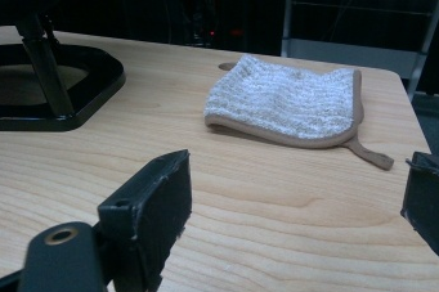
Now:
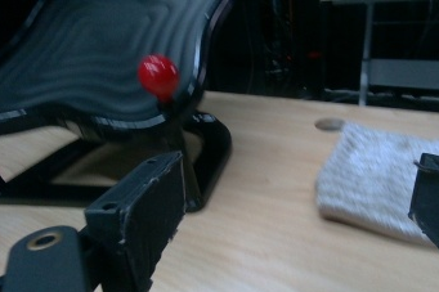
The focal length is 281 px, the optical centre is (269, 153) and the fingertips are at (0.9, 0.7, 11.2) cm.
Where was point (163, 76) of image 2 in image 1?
out of view
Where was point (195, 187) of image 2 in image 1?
[67, 105]
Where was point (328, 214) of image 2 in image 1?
[212, 120]
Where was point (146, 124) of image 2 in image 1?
out of view
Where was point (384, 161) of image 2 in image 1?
[275, 84]
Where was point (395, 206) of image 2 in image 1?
[278, 113]
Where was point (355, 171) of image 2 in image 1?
[246, 90]
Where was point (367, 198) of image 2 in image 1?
[252, 107]
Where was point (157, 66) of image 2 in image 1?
out of view
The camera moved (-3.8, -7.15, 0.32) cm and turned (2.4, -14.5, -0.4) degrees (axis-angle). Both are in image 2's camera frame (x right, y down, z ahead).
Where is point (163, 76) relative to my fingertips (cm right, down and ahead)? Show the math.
In image 1: out of view, so can't triangulate
Depth by eye ≈ 21.7 cm
Right of the camera = (x − centre x) × depth ÷ focal length = (163 − 269) × 21.7 ÷ 281 = -8.2 cm
Down from the camera = (y − centre y) × depth ÷ focal length = (76 − 153) × 21.7 ÷ 281 = -5.9 cm
Offset = (right, down, depth) − fingertips = (-8.2, -5.9, 21.7) − (0.9, 0.7, 11.2) = (-9.1, -6.6, 10.5) cm
Would closing now pinch that exact spot? no
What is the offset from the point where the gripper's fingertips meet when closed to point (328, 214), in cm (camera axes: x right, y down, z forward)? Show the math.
In image 1: (212, 120)
Lens distortion: small
Without the rotation = (212, 120) rotated by (-2.4, 14.5, 0.4) degrees = (284, 132)
Disparity in y = 132 − 214 = -82 px
Pixels from centre = 132 − 153 = -21 px
Depth = (focal length × move down − pixels from centre × move ahead) ÷ disparity = (281 × (-7.15) − (-21) × 0.32) ÷ (-82) = (-2009.15 − (-6.72)) ÷ (-82) = -2002.43 ÷ (-82) = 24.4 cm
Right of the camera = (x − centre x) × depth ÷ focal length = (328 − 269) × 24.4 ÷ 281 = 5.1 cm
Down from the camera = (y − centre y) × depth ÷ focal length = (214 − 153) × 24.4 ÷ 281 = 5.3 cm
Offset = (right, down, depth) − fingertips = (5.1, 5.3, 24.4) − (0.9, 0.7, 11.2) = (4.2, 4.6, 13.2) cm
Would closing now pinch that exact spot? no
